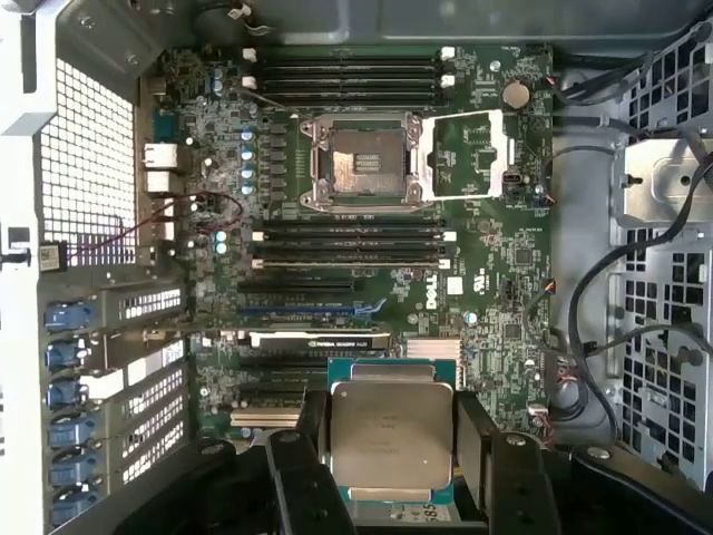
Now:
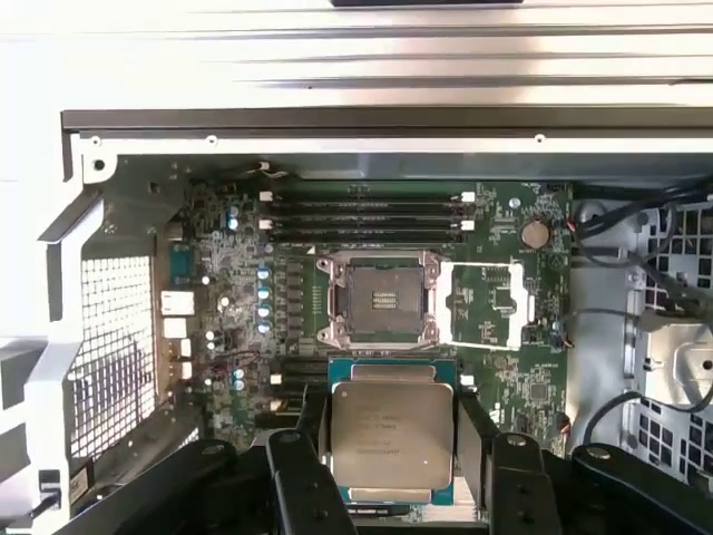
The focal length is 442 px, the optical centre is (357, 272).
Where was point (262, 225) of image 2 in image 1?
[245, 82]
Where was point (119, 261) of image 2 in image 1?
[100, 87]
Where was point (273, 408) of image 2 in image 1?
[254, 265]
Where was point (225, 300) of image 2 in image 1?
[209, 160]
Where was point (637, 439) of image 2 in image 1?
[624, 308]
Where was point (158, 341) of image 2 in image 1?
[140, 194]
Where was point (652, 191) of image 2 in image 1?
[632, 59]
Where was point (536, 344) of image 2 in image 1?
[519, 208]
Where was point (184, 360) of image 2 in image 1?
[166, 220]
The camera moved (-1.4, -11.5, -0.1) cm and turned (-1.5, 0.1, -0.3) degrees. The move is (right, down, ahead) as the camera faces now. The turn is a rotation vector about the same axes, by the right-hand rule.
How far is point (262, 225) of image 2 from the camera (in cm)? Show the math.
Same point in image 1: (245, 82)
Lens distortion: small
With the camera's turn undone = (245, 82) rotated by (1.5, -0.1, 0.3) degrees = (244, 67)
Parallax in y = 67 - 225 = -158 px
Pixels from centre = 67 - 272 = -205 px
Depth = (focal length * move down - pixels from centre * move ahead) / parallax = (442 * (-11.5) - (-205) * (-0.1)) / (-158) = (-5083 - 20.5) / (-158) = -5103.5 / (-158) = 32.3 cm
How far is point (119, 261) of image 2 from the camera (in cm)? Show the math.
Same point in image 1: (100, 87)
Lens distortion: small
With the camera's turn undone = (100, 87) rotated by (1.5, -0.1, 0.3) degrees = (97, 72)
Parallax in y = 72 - 261 = -189 px
Pixels from centre = 72 - 272 = -200 px
Depth = (focal length * move down - pixels from centre * move ahead) / parallax = (442 * (-11.5) - (-200) * (-0.1)) / (-189) = (-5083 - 20) / (-189) = -5103 / (-189) = 27.0 cm
